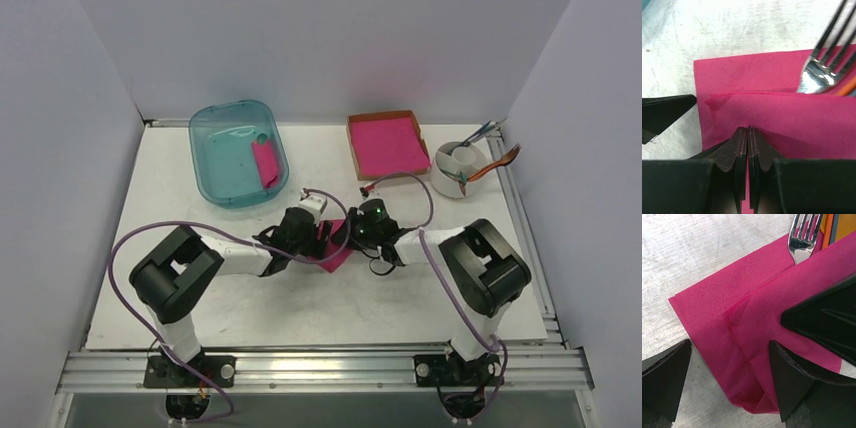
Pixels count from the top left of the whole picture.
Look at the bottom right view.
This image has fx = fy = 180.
am i right that the black wedge @ (835, 321) is further from camera than the paper napkin @ (728, 316)
(A) No (B) Yes
-> A
What's the range from the camera to the point at (648, 345)?
(A) 14 inches (B) 9 inches (C) 6 inches
-> C
I want the depth gap: how far behind the point at (809, 324) is the point at (706, 300) (inches)? Roughly is fine.
-> 1 inch
Can you tell me whether the point at (811, 297) or the point at (827, 286) is closer to the camera?
(A) the point at (827, 286) (B) the point at (811, 297)
-> B
Looking at this photo, what's the depth of the point at (756, 272)?
(A) 13 inches (B) 6 inches (C) 56 inches (D) 27 inches
-> B
Where along the depth axis is the point at (752, 301), counting from the camera?
(A) 6 inches (B) 10 inches
-> A
